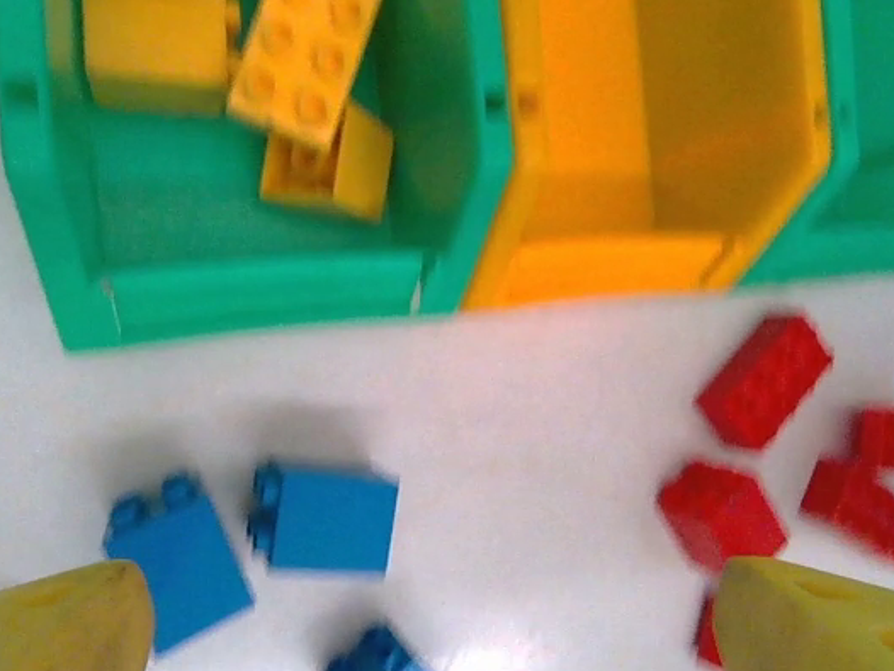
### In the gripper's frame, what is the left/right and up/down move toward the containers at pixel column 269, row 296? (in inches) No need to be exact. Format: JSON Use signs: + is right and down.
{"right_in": -2, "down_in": 0}

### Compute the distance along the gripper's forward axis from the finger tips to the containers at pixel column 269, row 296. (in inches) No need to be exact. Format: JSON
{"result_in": 4}

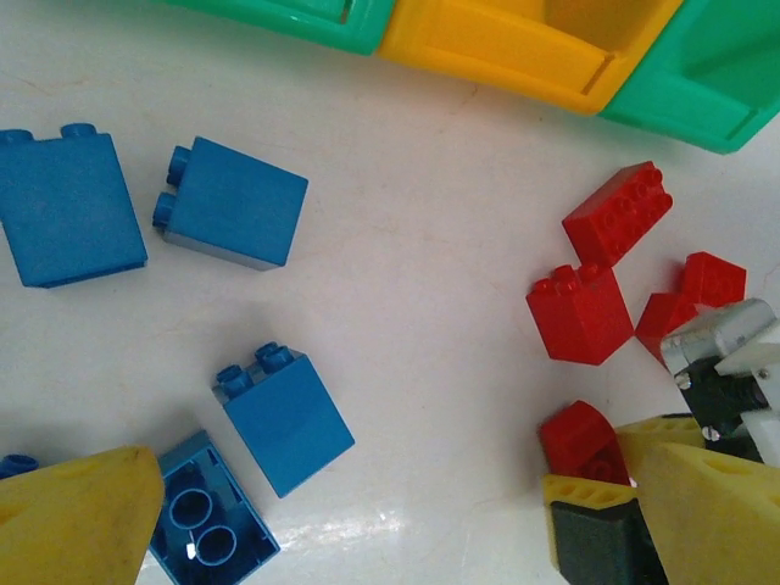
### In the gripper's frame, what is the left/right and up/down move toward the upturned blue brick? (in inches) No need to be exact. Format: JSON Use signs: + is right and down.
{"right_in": -2, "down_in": 3}

